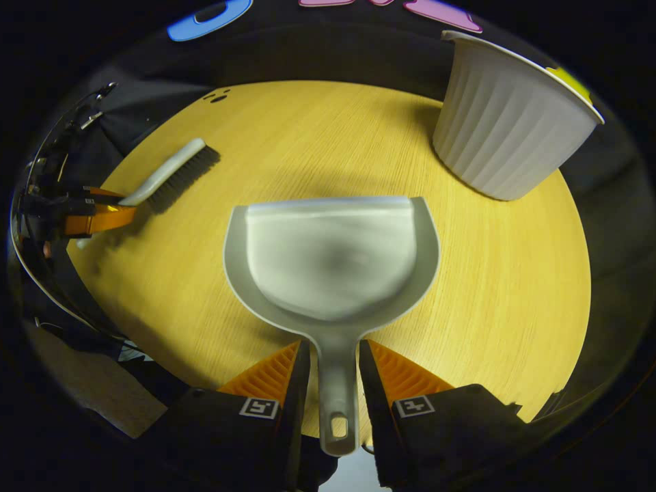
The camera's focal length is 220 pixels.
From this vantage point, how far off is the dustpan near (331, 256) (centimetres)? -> 18.4
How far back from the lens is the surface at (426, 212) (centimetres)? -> 17.2
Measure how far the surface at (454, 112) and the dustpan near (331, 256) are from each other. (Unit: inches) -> 9.8
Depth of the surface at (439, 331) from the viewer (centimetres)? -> 18.3
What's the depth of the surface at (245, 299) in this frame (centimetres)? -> 15.4
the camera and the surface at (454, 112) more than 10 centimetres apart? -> Yes.
